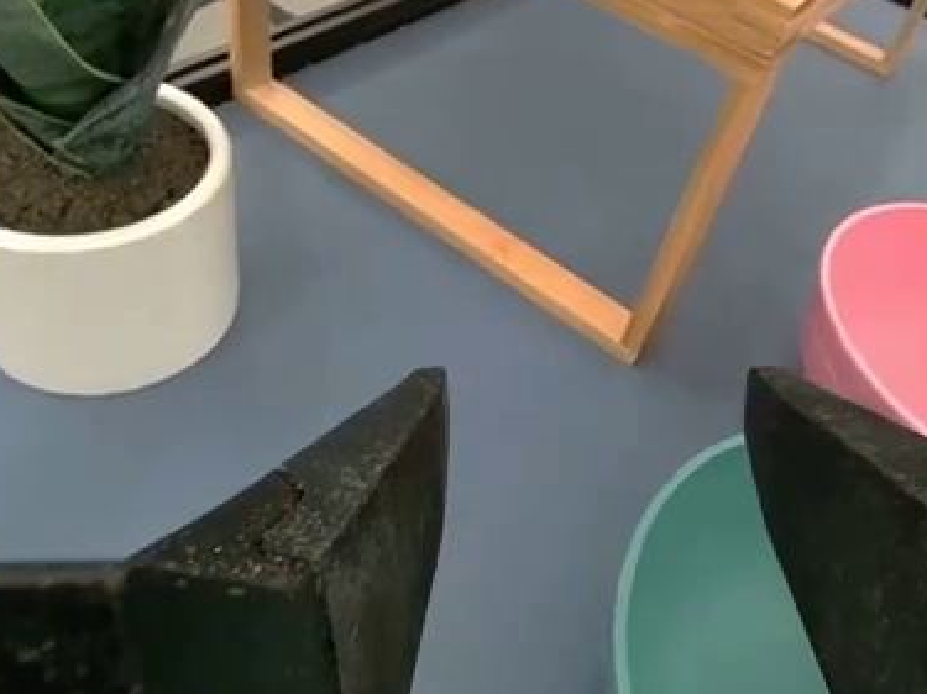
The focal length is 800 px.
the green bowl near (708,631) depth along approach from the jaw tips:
10.3 centimetres
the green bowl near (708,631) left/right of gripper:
right
